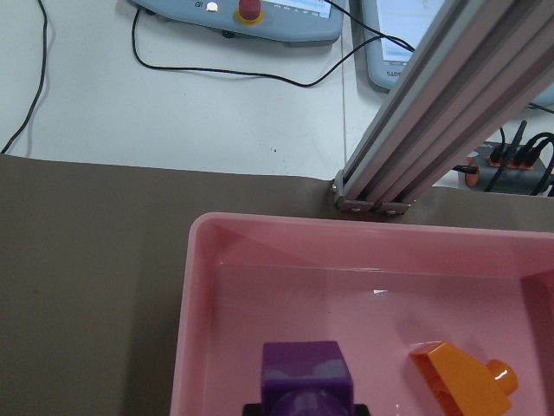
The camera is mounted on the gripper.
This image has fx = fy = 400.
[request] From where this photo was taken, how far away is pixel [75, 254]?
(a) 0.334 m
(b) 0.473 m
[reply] a
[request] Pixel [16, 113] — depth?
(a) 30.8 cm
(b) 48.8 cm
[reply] b
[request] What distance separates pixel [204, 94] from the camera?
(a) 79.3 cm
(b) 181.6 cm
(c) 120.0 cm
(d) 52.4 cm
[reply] d
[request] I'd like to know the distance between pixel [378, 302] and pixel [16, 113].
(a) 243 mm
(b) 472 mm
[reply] b
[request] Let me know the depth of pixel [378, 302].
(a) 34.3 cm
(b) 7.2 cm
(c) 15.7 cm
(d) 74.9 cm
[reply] a
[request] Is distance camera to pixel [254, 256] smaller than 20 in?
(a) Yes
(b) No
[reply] a
